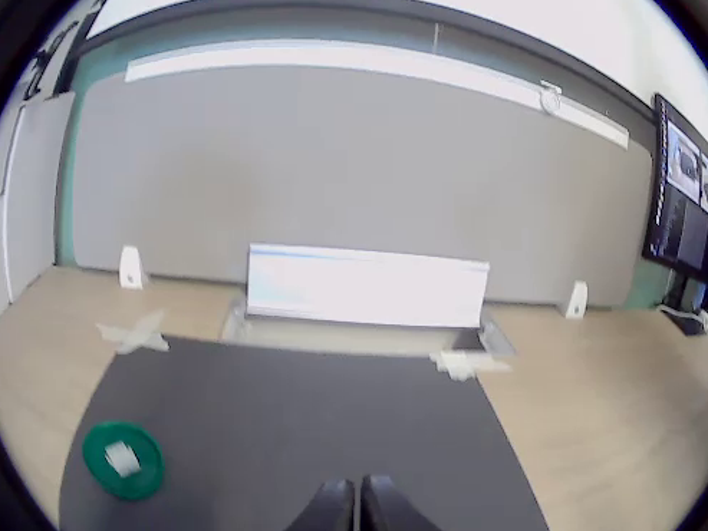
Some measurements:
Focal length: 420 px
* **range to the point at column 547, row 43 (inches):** 18.2
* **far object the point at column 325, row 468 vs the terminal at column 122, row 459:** point at column 325, row 468
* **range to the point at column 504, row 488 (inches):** 9.8
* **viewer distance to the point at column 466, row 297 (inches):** 20.7
